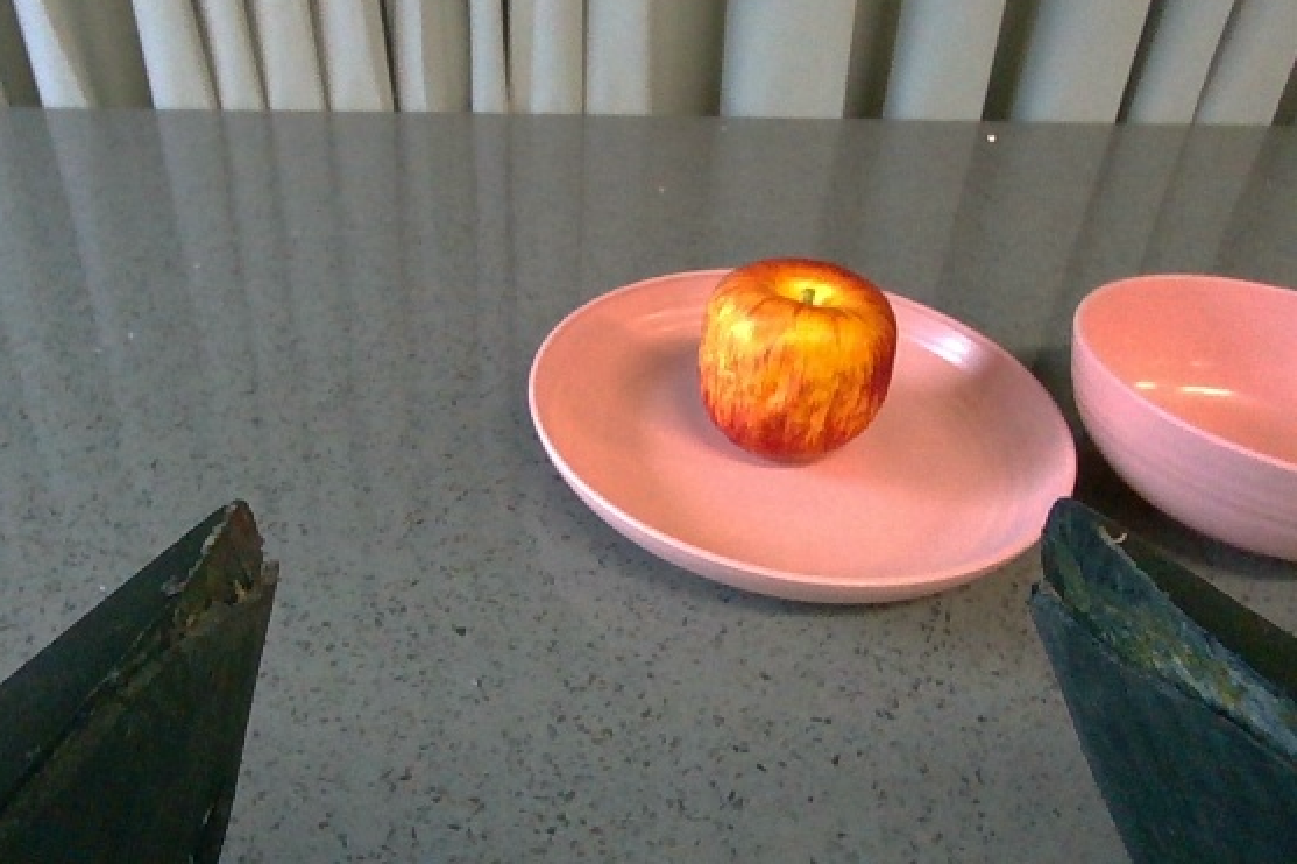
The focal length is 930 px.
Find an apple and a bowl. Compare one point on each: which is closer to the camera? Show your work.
Apple: at (797, 350), depth ≈ 30.7 cm
Bowl: at (1181, 357), depth ≈ 37.0 cm
Compare the depths: 30.7 < 37.0
Closer to the camera: apple
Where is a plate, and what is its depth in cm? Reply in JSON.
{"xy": [948, 485], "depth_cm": 33.2}
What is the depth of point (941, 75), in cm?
70.1
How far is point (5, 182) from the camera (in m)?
0.59
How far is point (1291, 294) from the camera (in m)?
0.36
